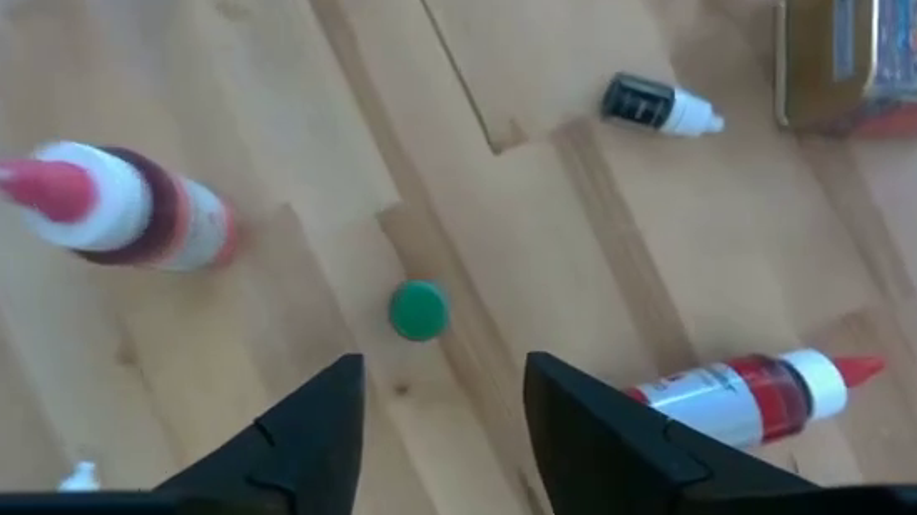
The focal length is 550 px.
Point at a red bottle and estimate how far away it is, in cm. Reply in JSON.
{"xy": [750, 393], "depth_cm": 20.4}
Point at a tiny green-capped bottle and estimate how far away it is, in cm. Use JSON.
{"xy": [416, 310], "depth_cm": 17.5}
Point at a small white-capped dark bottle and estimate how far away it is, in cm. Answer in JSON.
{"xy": [658, 106], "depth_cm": 21.8}
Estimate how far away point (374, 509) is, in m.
0.23
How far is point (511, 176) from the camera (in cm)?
23.4
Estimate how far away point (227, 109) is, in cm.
23.3
